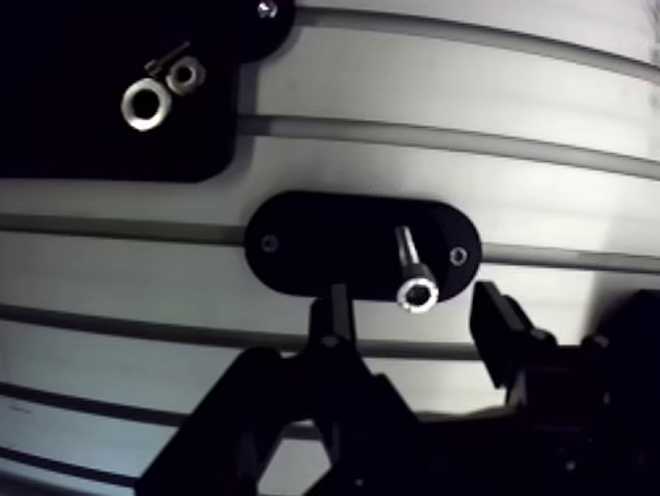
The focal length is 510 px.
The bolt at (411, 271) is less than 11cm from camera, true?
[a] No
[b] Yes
a
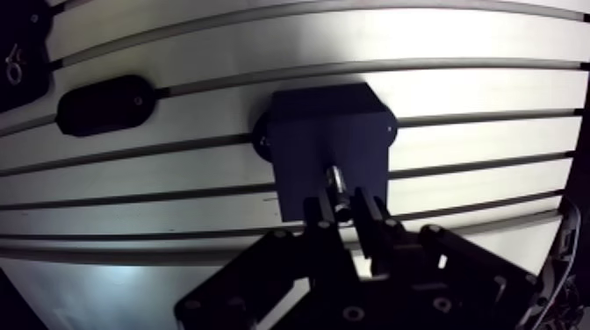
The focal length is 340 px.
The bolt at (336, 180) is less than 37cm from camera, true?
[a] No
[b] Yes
b
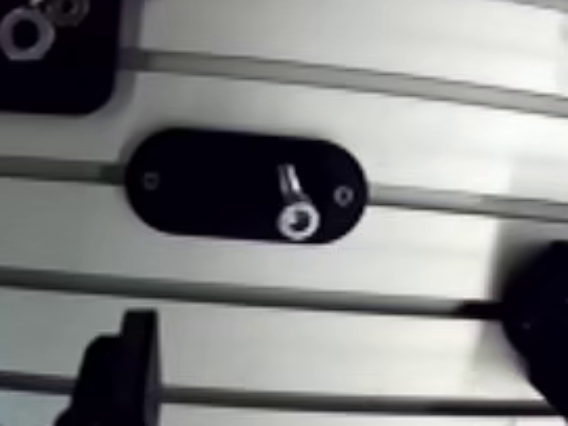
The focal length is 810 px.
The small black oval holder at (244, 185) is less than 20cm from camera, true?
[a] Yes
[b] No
b
